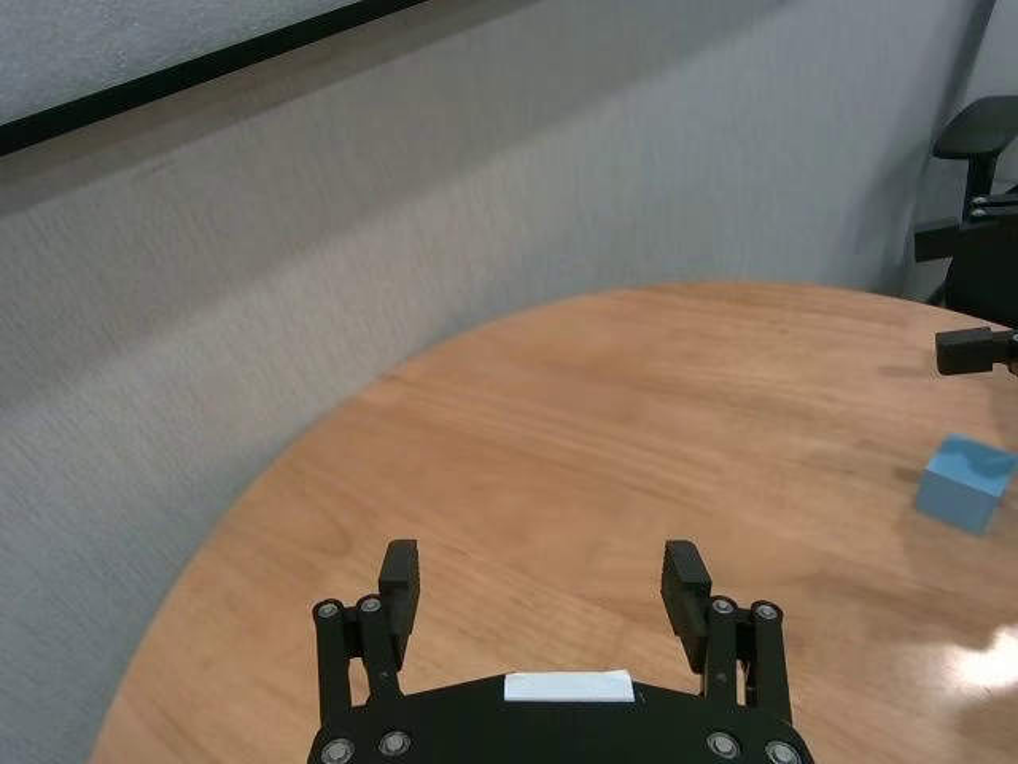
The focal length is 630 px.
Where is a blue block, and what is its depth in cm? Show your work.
Position in the image: (966, 476)
Edge pixels: (948, 523), (981, 444)
Span in the image = √((981 − 948)² + (523 − 444)²) = 86 px
True span ≈ 4.1 cm
Distance = focal length × true span ÷ span in the image = 630 × 4.1 ÷ 86 = 30.0 cm
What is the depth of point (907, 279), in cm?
133.4
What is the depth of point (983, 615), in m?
0.269
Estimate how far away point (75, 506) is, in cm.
38.0
